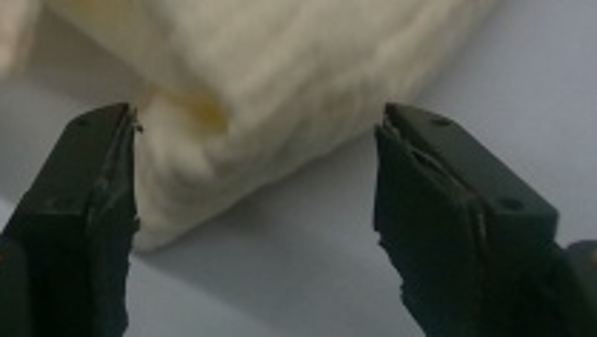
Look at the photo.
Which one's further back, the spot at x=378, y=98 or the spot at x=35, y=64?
The spot at x=35, y=64.
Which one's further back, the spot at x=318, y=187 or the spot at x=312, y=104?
The spot at x=318, y=187.
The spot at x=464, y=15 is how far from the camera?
14.3 cm.
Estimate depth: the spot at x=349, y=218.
14.8 cm.
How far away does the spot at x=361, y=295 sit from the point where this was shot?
14.1 cm.
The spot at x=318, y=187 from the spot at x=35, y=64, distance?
8.4 cm.
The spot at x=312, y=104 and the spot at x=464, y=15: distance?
4.9 cm.
